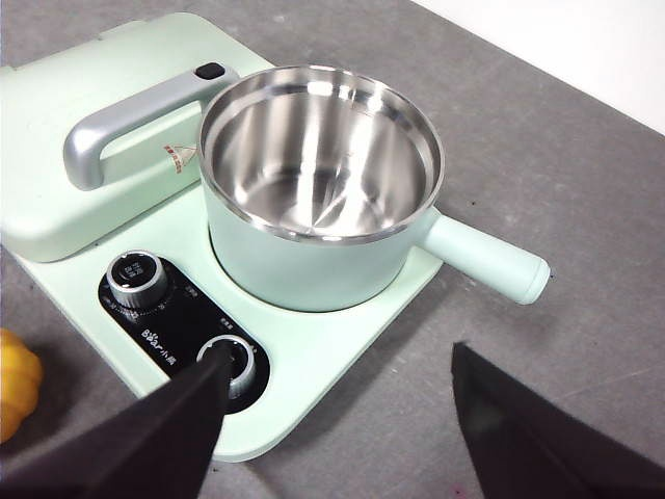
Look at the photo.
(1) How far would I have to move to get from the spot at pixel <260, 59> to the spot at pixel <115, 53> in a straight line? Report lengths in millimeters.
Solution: ~120 millimeters
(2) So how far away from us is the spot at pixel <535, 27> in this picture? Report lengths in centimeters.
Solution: ~63.1 centimeters
